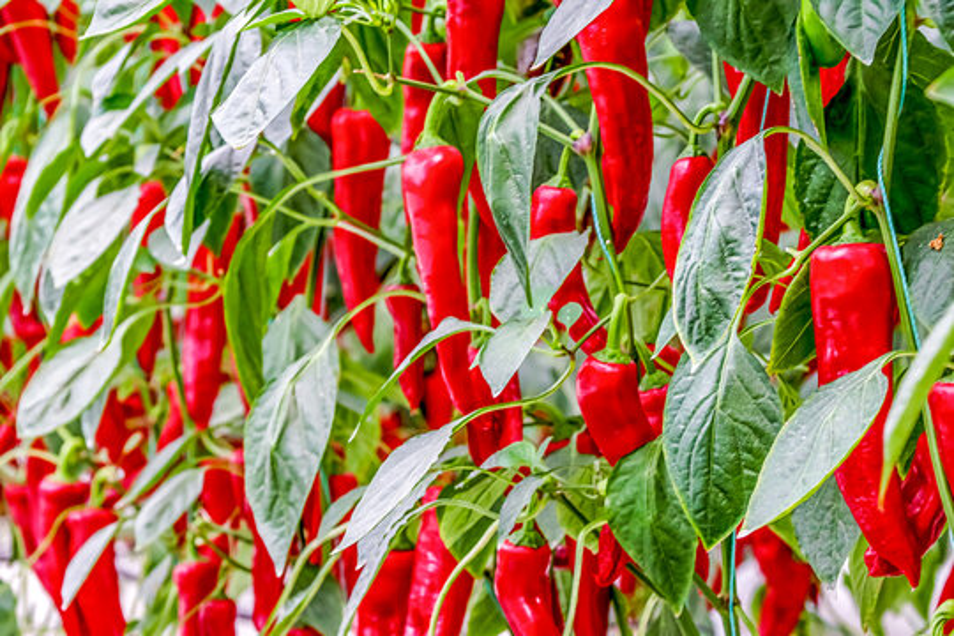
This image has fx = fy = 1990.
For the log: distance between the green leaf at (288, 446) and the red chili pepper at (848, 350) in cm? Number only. 36.3
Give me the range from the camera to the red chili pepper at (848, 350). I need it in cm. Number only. 94.5
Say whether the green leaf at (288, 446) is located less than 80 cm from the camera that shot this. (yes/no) no
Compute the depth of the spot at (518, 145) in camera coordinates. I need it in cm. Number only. 94.6
